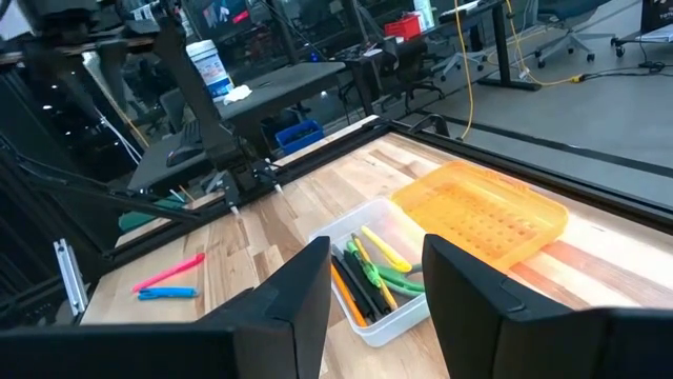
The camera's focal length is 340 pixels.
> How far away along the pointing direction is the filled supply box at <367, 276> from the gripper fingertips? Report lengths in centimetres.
25.2 cm
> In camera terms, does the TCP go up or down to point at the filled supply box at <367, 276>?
down
